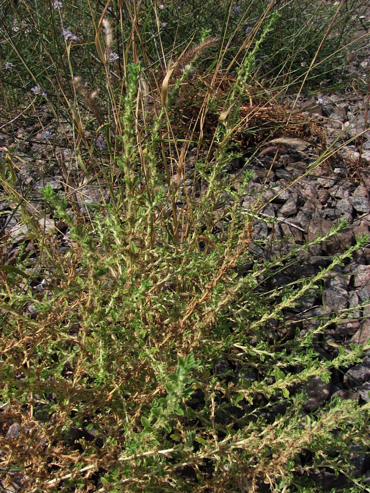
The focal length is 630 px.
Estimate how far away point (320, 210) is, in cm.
108.8
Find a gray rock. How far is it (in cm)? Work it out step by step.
Location: (316, 393)
Opposite edges: (309, 410), (322, 380)
Size in the image = √((322 - 309)² + (410 - 380)²) = 33 px
Physical size ≈ 4.3 cm
Depth = focal length · physical size / size in the image = 630 · 4.3 / 33 = 82.1 cm
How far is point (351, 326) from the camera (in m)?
0.92
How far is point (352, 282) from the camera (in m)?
0.99
